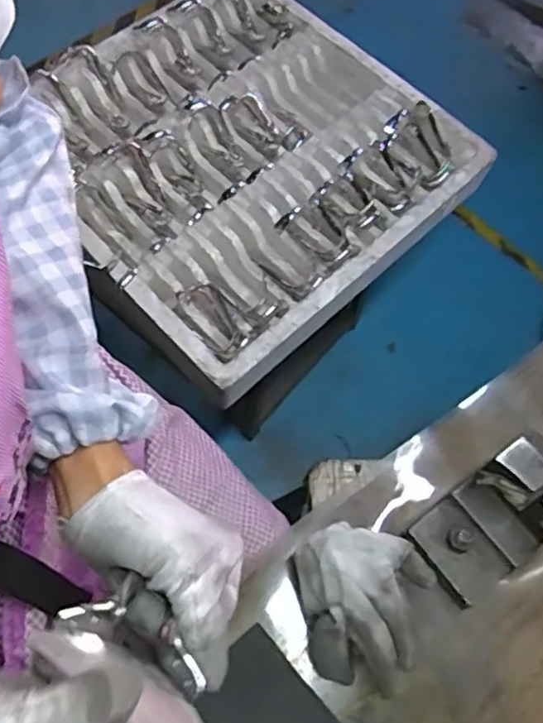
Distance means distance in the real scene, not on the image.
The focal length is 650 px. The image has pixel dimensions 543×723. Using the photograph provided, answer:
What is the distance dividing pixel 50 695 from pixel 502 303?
4.825ft

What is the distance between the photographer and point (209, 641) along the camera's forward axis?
0.996 ft

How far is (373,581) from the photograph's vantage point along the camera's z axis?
427mm

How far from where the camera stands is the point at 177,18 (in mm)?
992

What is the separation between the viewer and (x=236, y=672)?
44.9 cm

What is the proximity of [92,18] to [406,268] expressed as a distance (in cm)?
127.1

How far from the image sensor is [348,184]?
0.919 meters

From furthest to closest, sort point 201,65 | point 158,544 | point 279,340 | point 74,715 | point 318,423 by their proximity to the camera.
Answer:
point 318,423 → point 201,65 → point 279,340 → point 158,544 → point 74,715

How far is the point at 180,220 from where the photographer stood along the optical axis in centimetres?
91.7

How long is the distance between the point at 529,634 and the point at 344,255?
0.544 metres

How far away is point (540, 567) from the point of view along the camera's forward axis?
0.493 m

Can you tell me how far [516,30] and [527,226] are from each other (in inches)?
24.20

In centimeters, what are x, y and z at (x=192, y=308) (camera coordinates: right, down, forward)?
(-10.3, -7.0, 83.6)

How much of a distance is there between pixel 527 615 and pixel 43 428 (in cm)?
35.7

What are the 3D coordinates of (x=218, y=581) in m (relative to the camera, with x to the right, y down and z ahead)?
(-0.025, 0.103, 0.318)

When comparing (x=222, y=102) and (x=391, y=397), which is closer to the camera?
(x=222, y=102)

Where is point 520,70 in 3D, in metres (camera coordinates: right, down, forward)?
(0.752, -0.886, 1.957)

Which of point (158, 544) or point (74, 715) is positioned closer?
point (74, 715)

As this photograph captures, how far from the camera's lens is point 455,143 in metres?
0.984

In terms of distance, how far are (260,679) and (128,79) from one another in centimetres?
85.3

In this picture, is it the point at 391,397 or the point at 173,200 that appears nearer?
the point at 173,200

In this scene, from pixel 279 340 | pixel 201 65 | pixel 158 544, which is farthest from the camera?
pixel 201 65

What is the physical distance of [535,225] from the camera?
199.3 centimetres
